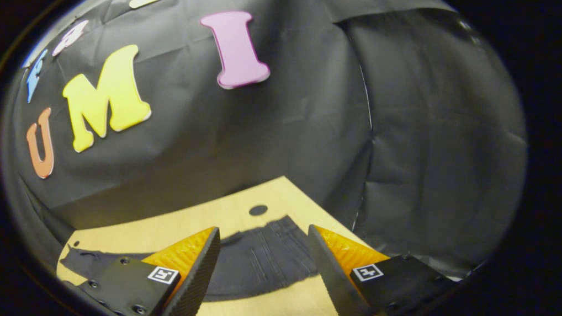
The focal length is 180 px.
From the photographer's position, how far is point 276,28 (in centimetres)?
45.1

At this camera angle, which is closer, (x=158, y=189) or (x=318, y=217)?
(x=318, y=217)

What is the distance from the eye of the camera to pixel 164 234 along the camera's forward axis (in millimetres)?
402

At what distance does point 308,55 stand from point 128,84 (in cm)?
59.6

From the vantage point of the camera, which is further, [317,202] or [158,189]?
[317,202]

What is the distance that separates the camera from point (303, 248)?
296 millimetres

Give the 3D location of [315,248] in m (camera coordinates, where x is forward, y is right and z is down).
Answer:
(0.118, 0.028, 0.078)

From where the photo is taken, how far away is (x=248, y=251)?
0.309 m

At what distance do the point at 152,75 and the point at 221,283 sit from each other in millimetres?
604

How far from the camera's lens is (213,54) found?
1.324 feet

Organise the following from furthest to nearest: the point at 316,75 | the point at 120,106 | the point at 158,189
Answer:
1. the point at 316,75
2. the point at 158,189
3. the point at 120,106

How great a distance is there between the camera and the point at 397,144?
597 mm

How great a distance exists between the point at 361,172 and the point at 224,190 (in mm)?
577

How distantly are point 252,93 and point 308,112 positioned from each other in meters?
0.208

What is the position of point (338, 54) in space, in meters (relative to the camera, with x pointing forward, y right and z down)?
(0.541, 0.230, -0.440)

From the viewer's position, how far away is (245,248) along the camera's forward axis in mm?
319

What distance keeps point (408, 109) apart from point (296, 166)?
0.496 meters

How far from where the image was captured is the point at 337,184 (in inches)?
26.82

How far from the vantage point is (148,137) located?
39.3 cm

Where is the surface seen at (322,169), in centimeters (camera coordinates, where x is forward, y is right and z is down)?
(65.5, 15.8, 4.7)

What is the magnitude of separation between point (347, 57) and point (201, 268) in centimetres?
76.8

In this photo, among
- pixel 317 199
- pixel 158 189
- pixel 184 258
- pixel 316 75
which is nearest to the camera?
pixel 184 258

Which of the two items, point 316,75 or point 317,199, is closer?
point 316,75
